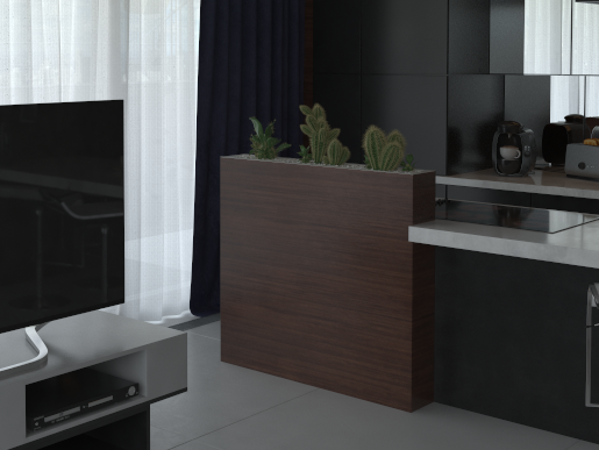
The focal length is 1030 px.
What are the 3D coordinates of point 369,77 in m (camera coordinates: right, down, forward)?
(0.41, -0.87, 6.01)

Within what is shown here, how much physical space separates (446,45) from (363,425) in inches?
94.3

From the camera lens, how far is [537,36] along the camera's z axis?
231 inches

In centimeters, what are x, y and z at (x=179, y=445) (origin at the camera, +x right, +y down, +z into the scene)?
(-45, 81, 390)

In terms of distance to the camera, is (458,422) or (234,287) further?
(234,287)

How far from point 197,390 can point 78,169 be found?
1509 mm

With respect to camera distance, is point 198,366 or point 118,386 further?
point 198,366

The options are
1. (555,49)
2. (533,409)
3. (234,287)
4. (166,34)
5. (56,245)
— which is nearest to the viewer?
(56,245)

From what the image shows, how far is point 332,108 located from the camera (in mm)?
6207

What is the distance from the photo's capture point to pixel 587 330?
383cm

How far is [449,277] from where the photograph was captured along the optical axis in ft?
14.1

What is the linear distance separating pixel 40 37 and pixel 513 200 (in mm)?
2610

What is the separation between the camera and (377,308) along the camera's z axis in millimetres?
4338

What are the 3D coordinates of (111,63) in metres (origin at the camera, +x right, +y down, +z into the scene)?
(-0.96, -0.82, 5.14)

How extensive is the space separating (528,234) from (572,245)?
25cm

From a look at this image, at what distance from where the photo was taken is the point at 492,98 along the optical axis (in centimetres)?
614

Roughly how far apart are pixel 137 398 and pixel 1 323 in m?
0.52

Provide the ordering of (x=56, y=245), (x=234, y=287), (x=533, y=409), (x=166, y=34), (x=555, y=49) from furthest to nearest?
(x=555, y=49), (x=166, y=34), (x=234, y=287), (x=533, y=409), (x=56, y=245)

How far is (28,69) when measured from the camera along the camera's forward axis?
4659 millimetres

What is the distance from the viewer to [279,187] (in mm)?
4570

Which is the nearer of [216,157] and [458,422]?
[458,422]

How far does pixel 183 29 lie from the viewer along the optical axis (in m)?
5.49

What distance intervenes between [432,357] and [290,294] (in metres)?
0.67
